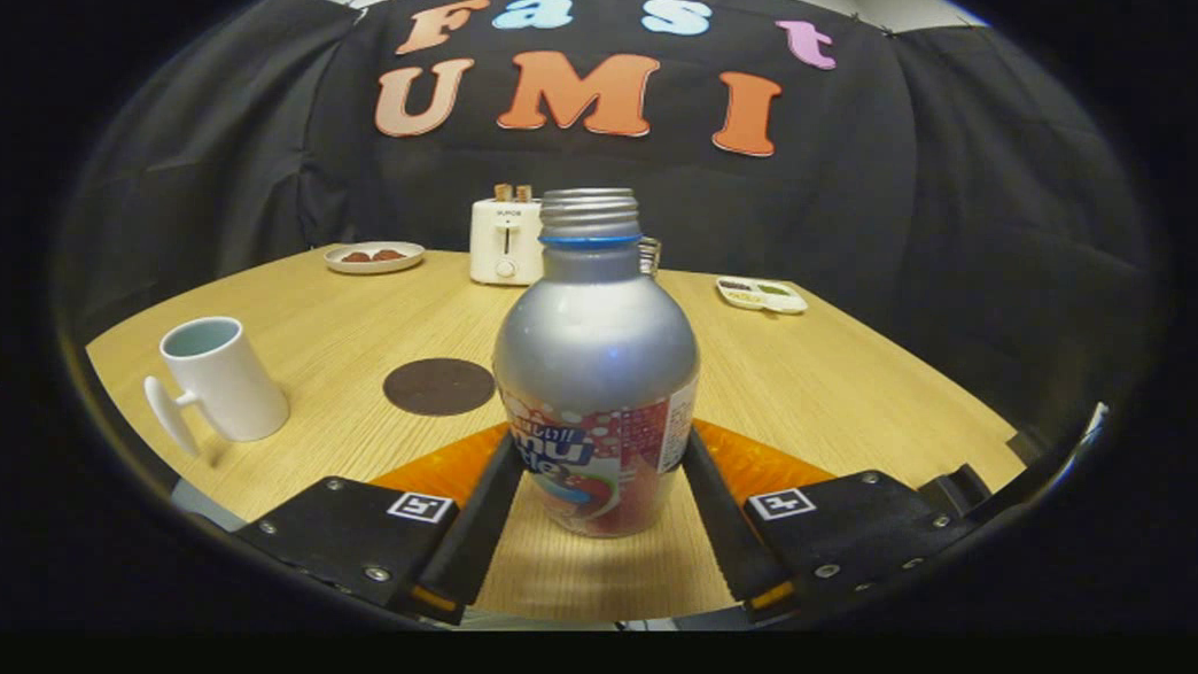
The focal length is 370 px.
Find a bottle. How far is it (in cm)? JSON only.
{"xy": [594, 361], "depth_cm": 9.8}
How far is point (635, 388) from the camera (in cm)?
9.9
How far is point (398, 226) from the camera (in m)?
0.99
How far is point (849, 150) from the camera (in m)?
0.78
